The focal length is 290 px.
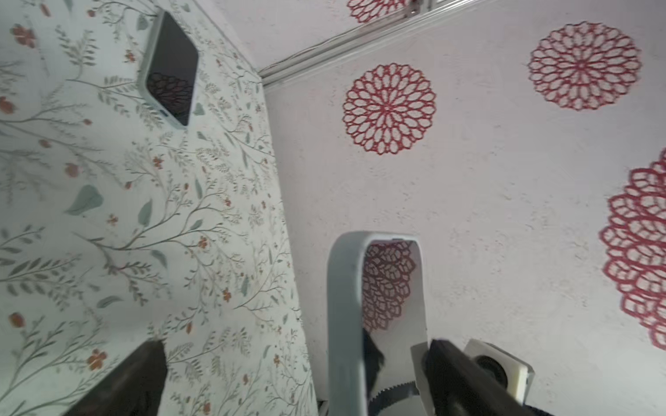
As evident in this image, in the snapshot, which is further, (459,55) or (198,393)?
(459,55)

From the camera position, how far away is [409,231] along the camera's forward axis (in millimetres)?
673

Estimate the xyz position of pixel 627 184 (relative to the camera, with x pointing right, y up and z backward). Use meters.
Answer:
(0.518, 0.042, -0.598)

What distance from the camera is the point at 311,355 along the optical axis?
27.04 inches

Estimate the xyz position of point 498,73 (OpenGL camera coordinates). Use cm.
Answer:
(34.5, 27.1, -66.0)

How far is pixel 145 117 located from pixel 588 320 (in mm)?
766

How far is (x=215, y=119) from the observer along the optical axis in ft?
1.472

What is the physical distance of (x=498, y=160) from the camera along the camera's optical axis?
25.48 inches

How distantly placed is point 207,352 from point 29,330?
0.184 meters

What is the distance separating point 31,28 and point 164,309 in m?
0.253

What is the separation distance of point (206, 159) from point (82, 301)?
235 millimetres

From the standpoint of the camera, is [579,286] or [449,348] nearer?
[449,348]

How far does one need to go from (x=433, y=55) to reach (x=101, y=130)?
0.680 m

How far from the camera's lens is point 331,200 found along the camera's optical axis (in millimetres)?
717

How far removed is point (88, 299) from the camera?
0.209m

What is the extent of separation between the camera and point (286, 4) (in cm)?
58.1

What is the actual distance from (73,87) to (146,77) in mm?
87

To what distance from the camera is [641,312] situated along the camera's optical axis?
0.580 m

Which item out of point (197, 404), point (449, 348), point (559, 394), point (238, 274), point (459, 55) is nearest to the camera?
point (449, 348)

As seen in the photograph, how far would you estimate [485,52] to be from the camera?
668 millimetres

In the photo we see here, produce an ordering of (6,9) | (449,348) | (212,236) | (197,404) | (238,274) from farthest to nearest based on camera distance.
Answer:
1. (238,274)
2. (212,236)
3. (197,404)
4. (6,9)
5. (449,348)

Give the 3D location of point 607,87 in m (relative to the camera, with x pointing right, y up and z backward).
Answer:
(0.512, 0.215, -0.617)

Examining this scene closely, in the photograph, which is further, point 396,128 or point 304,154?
point 304,154
